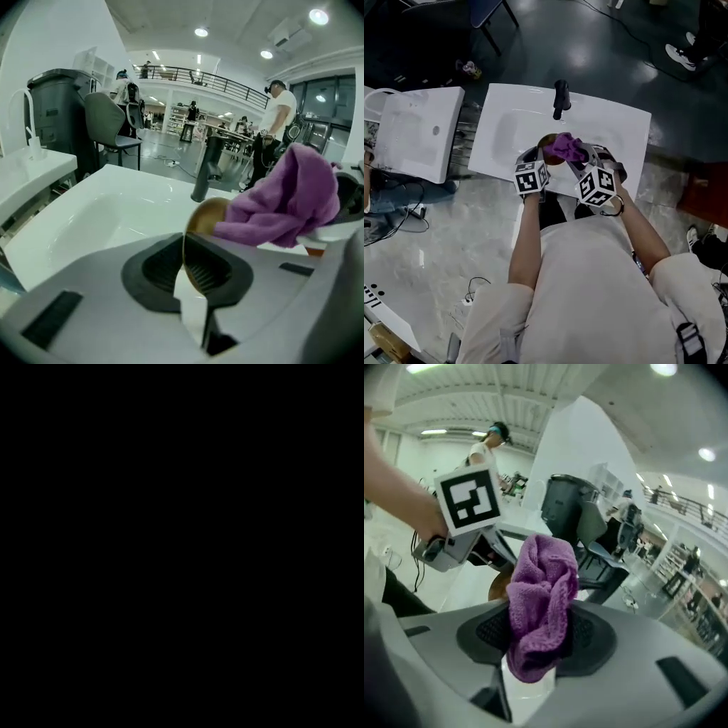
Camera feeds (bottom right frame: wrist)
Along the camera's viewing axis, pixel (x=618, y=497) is 232 cm out.
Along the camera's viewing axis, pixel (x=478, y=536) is 10 cm out.
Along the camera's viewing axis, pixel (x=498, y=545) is 13 cm out.
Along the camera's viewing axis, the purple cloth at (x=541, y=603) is 9 cm out.
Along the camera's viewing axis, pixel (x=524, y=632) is 8 cm out.
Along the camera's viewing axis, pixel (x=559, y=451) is 127 cm out.
